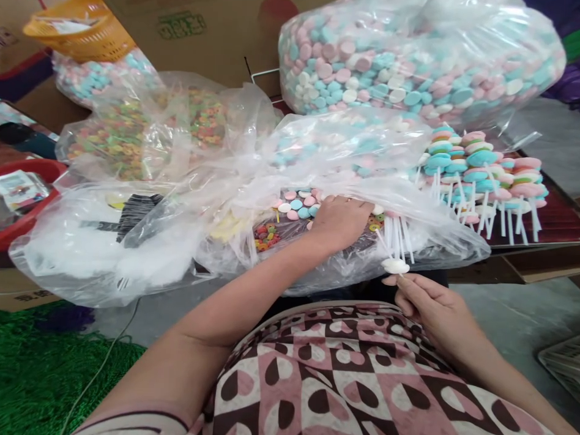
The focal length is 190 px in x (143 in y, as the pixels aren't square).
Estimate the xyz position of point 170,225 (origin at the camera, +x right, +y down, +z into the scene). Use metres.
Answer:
(-0.189, 0.016, 0.302)

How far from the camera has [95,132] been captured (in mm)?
428

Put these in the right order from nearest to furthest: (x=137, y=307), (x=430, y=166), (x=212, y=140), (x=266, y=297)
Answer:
(x=266, y=297), (x=430, y=166), (x=212, y=140), (x=137, y=307)

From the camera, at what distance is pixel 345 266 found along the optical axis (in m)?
0.304

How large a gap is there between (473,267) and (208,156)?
898 mm

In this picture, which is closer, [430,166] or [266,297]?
[266,297]

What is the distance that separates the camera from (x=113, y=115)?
42.9cm

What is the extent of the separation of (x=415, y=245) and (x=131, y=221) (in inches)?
18.33

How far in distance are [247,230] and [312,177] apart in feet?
0.541

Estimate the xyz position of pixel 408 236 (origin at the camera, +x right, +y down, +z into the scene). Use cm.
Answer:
(19.4, 4.0, 31.6)

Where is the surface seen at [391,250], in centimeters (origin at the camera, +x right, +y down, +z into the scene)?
(16.3, 7.0, 30.9)

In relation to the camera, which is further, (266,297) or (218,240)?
(218,240)

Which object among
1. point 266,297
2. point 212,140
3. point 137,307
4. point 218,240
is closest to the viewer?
point 266,297

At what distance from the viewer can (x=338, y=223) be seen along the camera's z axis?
27.1 centimetres

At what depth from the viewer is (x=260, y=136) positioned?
39.0 centimetres

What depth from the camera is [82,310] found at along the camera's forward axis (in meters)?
0.970

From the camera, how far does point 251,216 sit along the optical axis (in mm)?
354

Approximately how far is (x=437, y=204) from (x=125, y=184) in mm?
504

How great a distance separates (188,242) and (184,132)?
31.8 cm

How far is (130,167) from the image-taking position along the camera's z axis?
0.460m

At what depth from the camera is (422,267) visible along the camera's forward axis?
1.141ft

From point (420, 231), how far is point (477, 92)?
1.016 ft

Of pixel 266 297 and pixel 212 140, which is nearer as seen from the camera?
pixel 266 297
